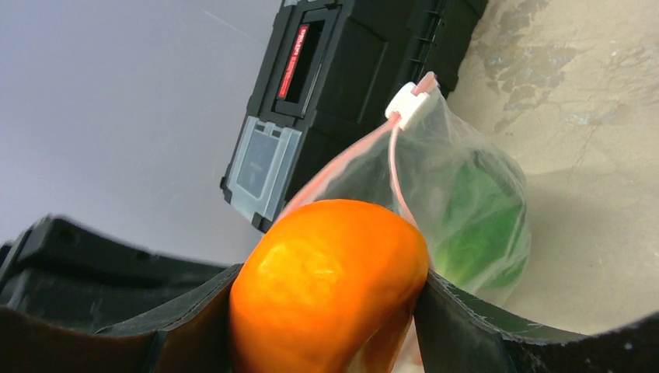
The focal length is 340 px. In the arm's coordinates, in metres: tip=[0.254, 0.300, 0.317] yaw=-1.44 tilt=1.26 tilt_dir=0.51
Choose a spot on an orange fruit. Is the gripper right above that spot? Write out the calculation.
Orange fruit: at (330, 280)
Spot straight below the gripper: (560, 293)
Error right in the image ≈ 0.037 m, after correcting for the viewing angle (in raw pixels, the point is left of the landing spot)
Error up in the image ≈ -0.007 m, after correcting for the viewing angle (in raw pixels, the point is above the landing spot)
Image right, in the arm's axes = (cos(yaw), sin(yaw)) = (cos(-1.44), sin(-1.44)) = (0.130, -0.991)
Image up, in the arm's axes = (-sin(yaw), cos(yaw)) = (0.991, 0.130)
Move = error right · image right + error up · image up = 0.037 · (0.130, -0.991) + (-0.007) · (0.991, 0.130) = (-0.002, -0.038) m
Goal = tip + move = (0.254, 0.300) + (-0.002, -0.038) = (0.252, 0.262) m
Distance to move = √((-0.002)² + (-0.038)²) = 0.038 m
Lined up (within 0.02 m)? 0.038 ≥ 0.02, so no
